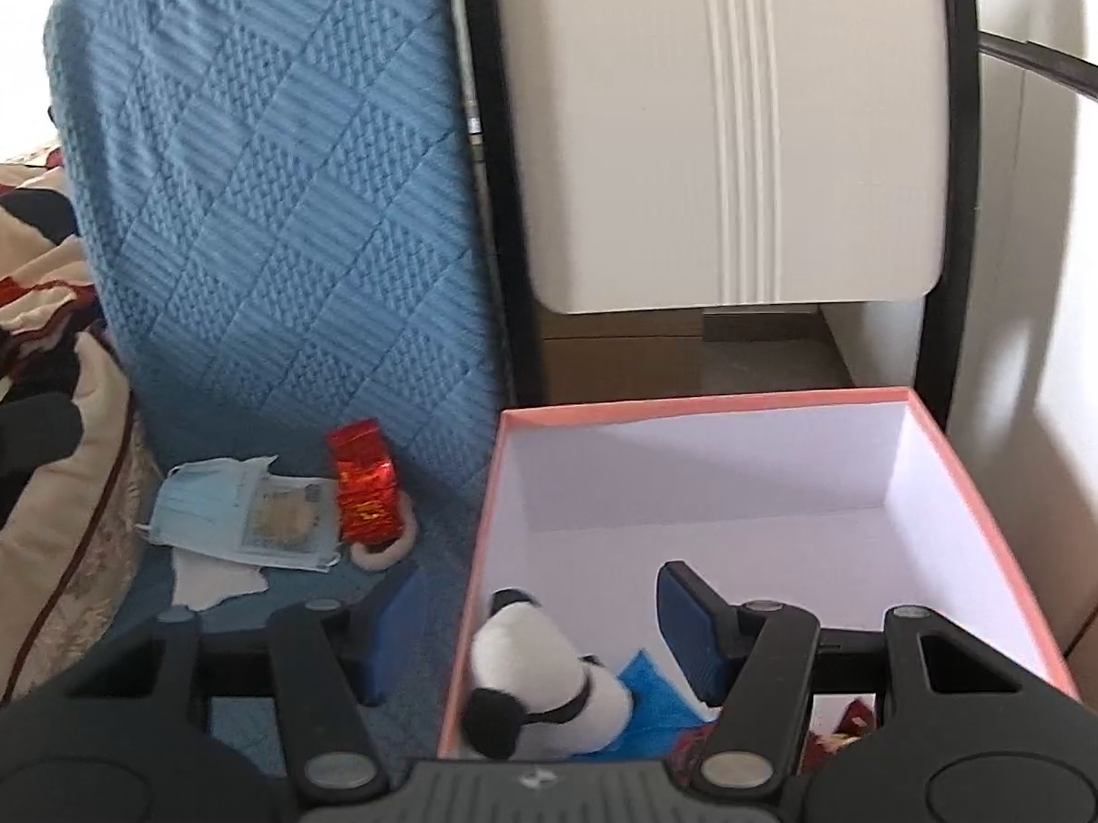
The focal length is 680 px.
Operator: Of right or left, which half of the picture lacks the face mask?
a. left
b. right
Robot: b
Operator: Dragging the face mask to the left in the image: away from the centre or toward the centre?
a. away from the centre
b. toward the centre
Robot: a
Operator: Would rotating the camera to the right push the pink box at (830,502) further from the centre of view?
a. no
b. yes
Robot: a
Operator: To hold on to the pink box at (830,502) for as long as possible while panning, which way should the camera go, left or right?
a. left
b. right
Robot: b
